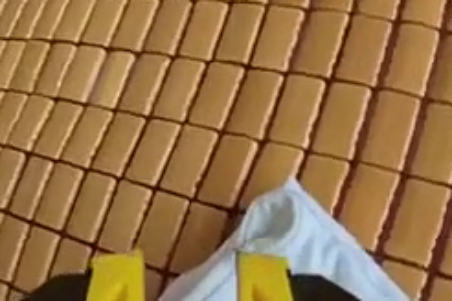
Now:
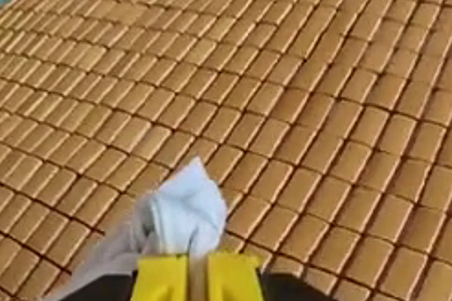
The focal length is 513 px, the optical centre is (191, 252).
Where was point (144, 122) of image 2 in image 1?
[95, 50]
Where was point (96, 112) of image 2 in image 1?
[30, 52]
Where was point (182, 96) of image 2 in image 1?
out of view
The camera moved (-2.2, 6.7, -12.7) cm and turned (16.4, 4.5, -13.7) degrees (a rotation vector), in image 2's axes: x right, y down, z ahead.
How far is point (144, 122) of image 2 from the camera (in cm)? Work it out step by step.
Same point in image 1: (95, 50)
Lens distortion: too large to triangulate
Estimated depth ≈ 44.5 cm
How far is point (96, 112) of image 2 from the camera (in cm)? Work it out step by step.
Same point in image 1: (30, 52)
Lens distortion: too large to triangulate
Estimated depth ≈ 46.9 cm
